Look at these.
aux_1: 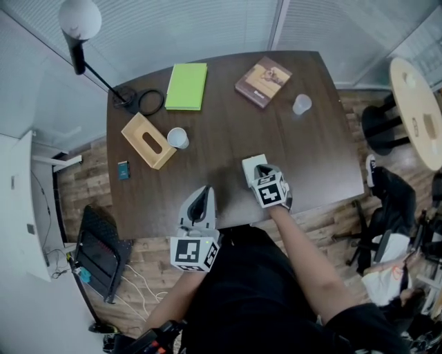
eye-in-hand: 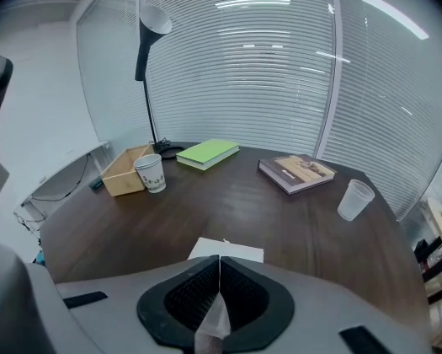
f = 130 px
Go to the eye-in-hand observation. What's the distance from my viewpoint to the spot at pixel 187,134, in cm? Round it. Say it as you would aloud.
Eighty-two centimetres.
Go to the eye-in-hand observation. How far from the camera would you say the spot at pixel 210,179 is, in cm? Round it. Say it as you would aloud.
Thirty-eight centimetres.
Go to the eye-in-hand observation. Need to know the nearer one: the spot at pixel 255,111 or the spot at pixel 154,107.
The spot at pixel 255,111.
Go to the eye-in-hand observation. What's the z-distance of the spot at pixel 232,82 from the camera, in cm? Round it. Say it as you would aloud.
Fifty-seven centimetres.
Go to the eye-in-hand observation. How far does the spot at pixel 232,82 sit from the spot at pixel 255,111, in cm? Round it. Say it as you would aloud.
Nineteen centimetres.
